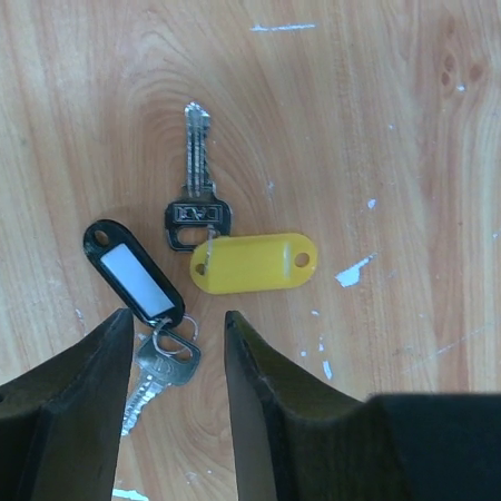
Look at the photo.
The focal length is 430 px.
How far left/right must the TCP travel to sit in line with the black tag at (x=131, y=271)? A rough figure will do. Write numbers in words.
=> left by seventeen millimetres
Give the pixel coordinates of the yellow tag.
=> (x=254, y=262)
